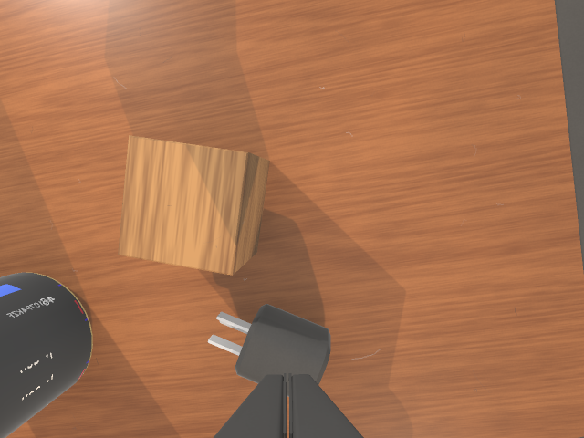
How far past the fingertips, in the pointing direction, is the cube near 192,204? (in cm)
~3.0 cm.

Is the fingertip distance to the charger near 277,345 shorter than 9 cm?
Yes.

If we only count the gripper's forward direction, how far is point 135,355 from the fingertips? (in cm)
~7.9 cm.

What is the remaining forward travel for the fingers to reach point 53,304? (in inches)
~2.6 in.

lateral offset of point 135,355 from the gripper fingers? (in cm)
Left by 8.7 cm.

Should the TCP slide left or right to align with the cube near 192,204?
Left.

